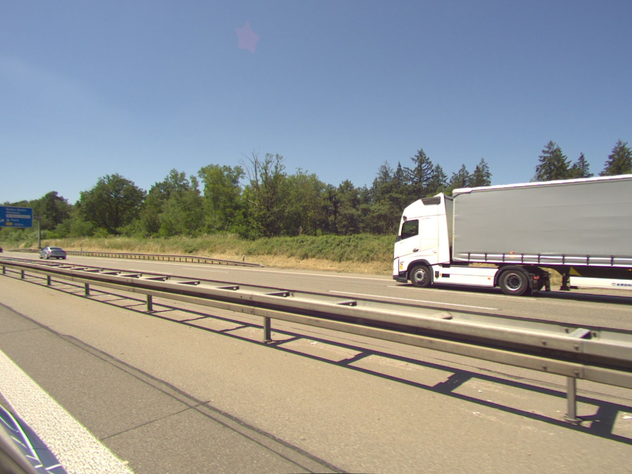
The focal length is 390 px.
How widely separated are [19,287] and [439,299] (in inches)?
544

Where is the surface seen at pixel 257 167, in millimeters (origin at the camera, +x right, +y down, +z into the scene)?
(-9631, -11234, 66043)

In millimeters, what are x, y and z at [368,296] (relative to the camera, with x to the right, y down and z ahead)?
(1683, 1840, 12540)

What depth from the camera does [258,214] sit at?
220 ft

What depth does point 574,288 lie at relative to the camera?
1291 centimetres

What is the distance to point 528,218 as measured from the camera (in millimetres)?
13707

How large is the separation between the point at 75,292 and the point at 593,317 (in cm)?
1411

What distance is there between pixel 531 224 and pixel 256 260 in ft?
92.8

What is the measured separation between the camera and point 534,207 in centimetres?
1357

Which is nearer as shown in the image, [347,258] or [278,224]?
[347,258]

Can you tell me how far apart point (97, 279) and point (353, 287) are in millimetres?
9114

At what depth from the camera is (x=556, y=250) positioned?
13056 millimetres

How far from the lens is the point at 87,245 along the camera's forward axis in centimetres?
7482

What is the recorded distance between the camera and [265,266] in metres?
35.3

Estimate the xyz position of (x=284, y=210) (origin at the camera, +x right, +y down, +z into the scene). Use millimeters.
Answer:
(-5355, -4400, 68541)

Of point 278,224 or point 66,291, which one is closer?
point 66,291

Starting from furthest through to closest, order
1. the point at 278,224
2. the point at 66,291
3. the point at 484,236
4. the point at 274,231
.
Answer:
the point at 278,224 → the point at 274,231 → the point at 484,236 → the point at 66,291

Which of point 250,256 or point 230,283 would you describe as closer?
point 230,283

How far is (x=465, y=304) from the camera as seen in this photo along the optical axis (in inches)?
423

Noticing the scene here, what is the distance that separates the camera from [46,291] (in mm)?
12546

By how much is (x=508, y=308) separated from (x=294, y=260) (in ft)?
84.8

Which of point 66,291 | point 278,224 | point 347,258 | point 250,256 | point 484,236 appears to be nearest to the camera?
point 66,291

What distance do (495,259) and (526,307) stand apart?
427 centimetres
